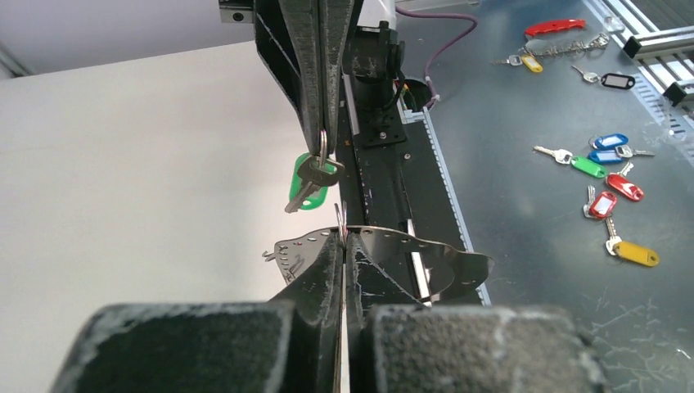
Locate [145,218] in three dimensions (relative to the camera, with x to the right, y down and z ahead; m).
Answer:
(-0.311, 0.031, 0.534)

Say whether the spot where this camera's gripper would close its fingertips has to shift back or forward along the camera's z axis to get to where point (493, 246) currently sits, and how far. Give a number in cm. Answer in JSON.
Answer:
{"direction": "forward", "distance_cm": 30.6}

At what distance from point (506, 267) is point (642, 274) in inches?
6.20

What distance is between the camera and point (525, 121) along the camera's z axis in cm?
55.9

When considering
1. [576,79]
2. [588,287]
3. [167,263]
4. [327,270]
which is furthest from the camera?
[576,79]

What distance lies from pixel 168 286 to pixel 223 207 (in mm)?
132

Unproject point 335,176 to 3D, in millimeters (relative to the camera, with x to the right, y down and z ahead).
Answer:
(-7, -11, 185)

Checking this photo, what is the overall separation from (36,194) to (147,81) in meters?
0.286

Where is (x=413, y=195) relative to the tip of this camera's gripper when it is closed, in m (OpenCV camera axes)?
(0.095, -0.022, 0.358)

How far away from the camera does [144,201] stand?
551 millimetres

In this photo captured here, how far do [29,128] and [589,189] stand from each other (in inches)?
38.09

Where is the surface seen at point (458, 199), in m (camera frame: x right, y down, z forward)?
(0.155, 0.002, 0.496)

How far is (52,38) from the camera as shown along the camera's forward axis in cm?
75.2

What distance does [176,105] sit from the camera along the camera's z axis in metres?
0.663

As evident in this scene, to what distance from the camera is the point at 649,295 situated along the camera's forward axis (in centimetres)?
40.6

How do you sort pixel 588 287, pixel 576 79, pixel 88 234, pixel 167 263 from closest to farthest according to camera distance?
pixel 588 287 → pixel 167 263 → pixel 88 234 → pixel 576 79

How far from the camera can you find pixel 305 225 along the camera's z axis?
0.503 meters

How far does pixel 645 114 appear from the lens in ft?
1.778

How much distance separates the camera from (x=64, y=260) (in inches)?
20.03

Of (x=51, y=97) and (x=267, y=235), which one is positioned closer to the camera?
(x=267, y=235)

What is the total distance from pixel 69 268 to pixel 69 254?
2.6 centimetres

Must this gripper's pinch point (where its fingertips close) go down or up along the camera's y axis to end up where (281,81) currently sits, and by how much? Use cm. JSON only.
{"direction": "up", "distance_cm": 8.2}

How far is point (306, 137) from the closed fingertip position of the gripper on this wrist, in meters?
0.063

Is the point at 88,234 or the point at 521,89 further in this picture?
the point at 521,89

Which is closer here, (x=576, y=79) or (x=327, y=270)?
(x=327, y=270)

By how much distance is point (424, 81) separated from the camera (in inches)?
24.60

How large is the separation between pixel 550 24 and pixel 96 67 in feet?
3.055
